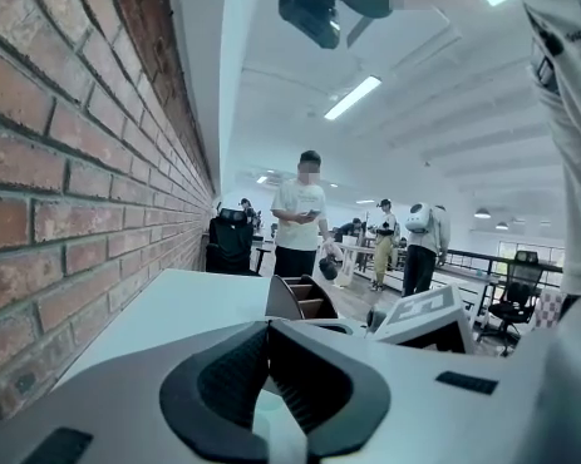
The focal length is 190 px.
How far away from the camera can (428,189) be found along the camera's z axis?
4.260 meters

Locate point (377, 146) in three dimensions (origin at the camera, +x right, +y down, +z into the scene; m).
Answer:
(1.954, -1.900, 3.882)

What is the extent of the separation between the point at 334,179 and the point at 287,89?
203.1 centimetres

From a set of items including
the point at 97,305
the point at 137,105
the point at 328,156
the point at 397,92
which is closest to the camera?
the point at 97,305

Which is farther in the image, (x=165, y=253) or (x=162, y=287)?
(x=165, y=253)

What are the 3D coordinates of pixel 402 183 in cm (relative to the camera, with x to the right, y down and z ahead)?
(265.4, -113.4, 414.7)

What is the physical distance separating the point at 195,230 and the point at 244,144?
2.493m

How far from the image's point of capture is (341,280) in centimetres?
372.5

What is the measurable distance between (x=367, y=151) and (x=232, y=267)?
3.722m

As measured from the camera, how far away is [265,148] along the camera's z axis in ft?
11.144

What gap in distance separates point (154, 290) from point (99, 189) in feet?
1.162

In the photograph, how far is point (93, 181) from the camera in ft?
0.635

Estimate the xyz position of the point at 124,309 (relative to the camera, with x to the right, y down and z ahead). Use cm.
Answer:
(-37.4, 17.9, 31.7)

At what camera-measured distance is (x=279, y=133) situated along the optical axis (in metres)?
3.401

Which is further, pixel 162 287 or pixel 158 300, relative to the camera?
pixel 162 287

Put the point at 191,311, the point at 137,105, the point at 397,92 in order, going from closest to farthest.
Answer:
the point at 137,105 < the point at 191,311 < the point at 397,92

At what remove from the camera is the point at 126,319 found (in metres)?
0.287

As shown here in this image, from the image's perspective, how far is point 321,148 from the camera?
3674 millimetres

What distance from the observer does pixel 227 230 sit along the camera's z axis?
1.976 m

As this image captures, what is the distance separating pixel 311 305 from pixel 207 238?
194.3 centimetres

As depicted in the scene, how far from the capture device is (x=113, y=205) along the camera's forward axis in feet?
0.863

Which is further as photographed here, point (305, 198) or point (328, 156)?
point (328, 156)

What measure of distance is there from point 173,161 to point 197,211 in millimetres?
887
